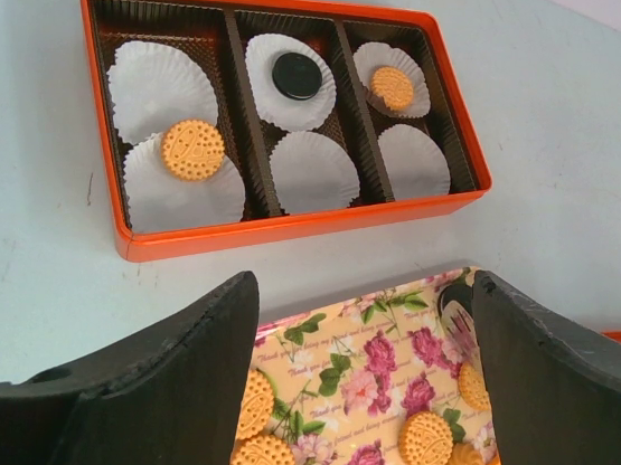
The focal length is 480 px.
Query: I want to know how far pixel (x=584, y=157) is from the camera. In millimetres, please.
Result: Estimated at 587 mm.
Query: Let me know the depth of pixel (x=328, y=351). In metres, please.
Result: The camera is 0.392 m from pixel (x=328, y=351).
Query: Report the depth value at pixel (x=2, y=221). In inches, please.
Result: 13.7 in or so.
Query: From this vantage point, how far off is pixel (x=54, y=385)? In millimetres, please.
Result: The depth is 72 mm.
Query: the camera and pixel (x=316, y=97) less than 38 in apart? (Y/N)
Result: Y
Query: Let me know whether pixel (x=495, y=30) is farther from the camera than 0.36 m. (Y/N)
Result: Y
